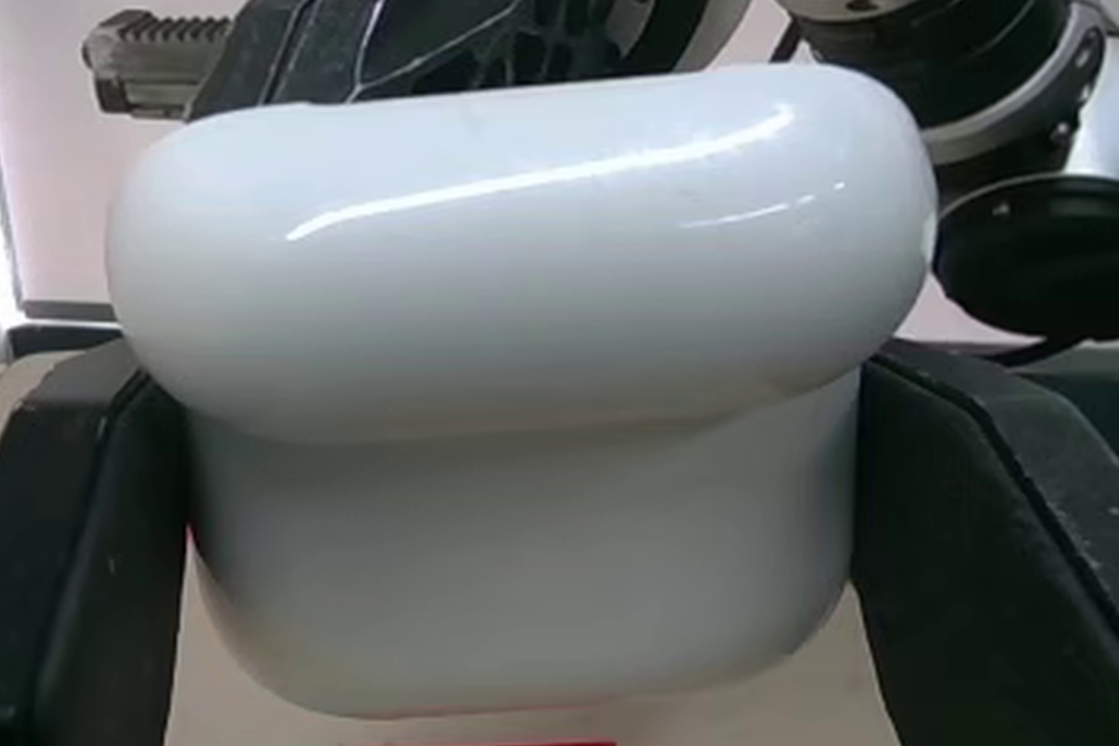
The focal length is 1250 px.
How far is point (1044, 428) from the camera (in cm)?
7.5
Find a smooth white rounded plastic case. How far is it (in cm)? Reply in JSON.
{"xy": [510, 355], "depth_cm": 7.6}
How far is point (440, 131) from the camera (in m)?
0.08
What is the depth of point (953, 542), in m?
0.08
